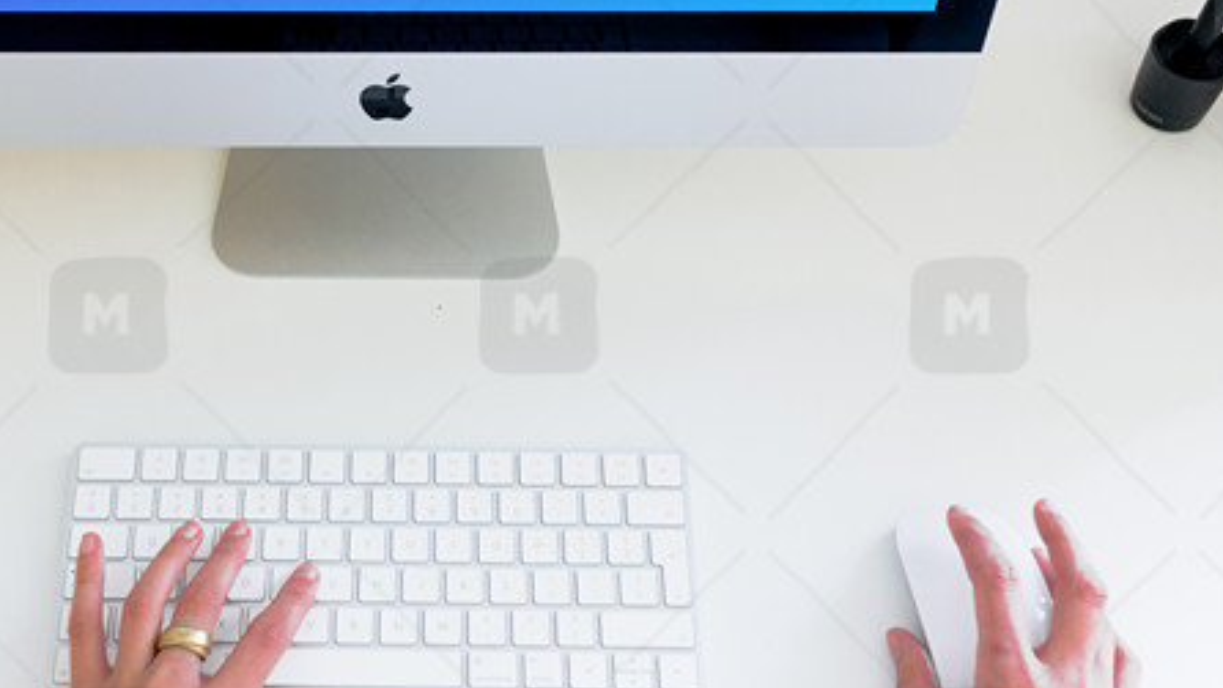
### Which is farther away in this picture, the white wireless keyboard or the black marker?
the black marker

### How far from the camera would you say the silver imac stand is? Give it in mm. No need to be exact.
roughly 1002 mm

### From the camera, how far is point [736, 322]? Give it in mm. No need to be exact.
roughly 972 mm

